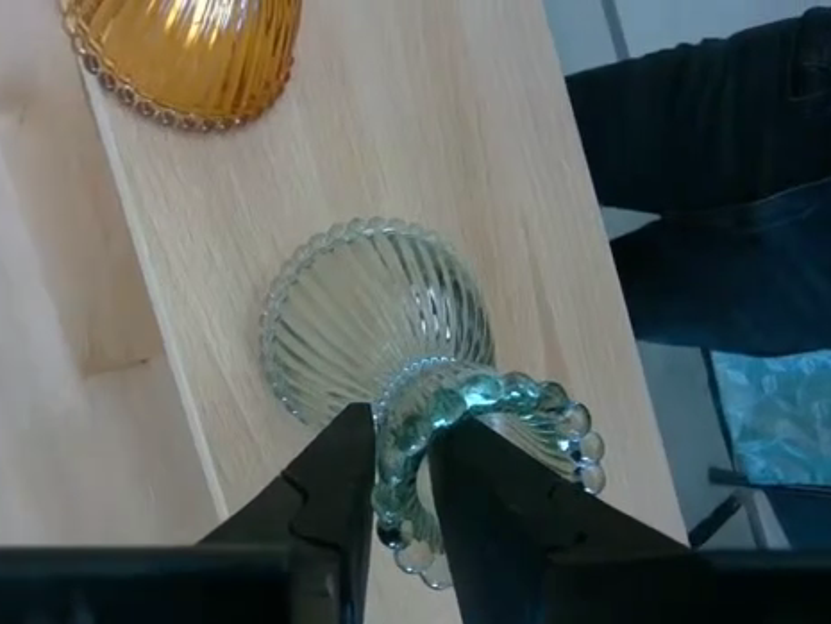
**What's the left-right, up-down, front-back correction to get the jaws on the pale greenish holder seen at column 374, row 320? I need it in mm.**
4 millimeters left / 7 millimeters up / 41 millimeters forward

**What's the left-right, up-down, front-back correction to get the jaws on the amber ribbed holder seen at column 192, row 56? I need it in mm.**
52 millimeters left / 71 millimeters up / 72 millimeters forward

